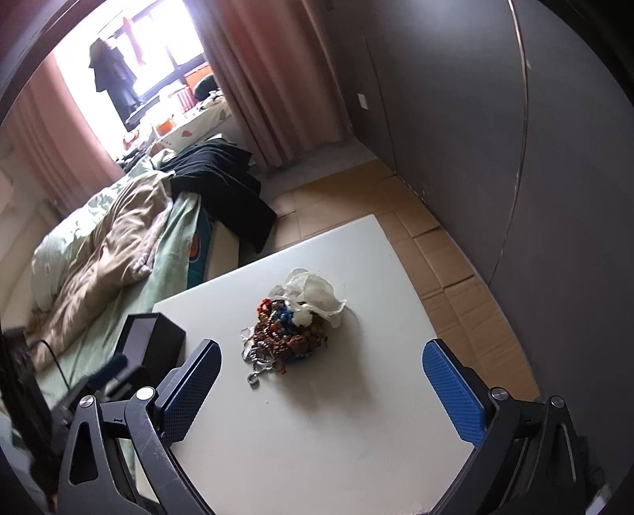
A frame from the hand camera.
Measured from the camera, the point at 499,235 is 50.1 cm away.
Measured from the camera, the point at 445,303 is 66.4 cm away.
Measured from the camera, the point at 179,128 is 126.9 cm away.
